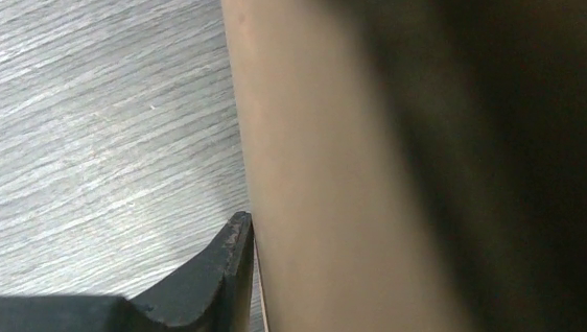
How far apart are the surface at (197,113) and the surface at (106,216) in real space, point to point? (in millimetres) Format: JSON Answer: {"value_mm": 59}
Tell me the distance from the viewpoint to the surface at (74,12). (in millimetres) Format: JSON Answer: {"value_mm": 156}
How far off is the surface at (111,192) from the surface at (179,113)? (in millimetres) Format: JSON Answer: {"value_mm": 44}
Let me know the depth of the surface at (197,113). (in millimetres) Format: JSON Answer: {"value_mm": 176}
How far off is the surface at (179,113) from whoever took this picture? (in millimetres) Format: JSON Answer: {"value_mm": 175}
Give the 3D distance separating the surface at (94,217) and the surface at (74,12). (in millimetres) Format: JSON Answer: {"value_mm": 81}
What's the depth to the surface at (94,217)? (in millimetres) Format: JSON Answer: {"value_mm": 185}
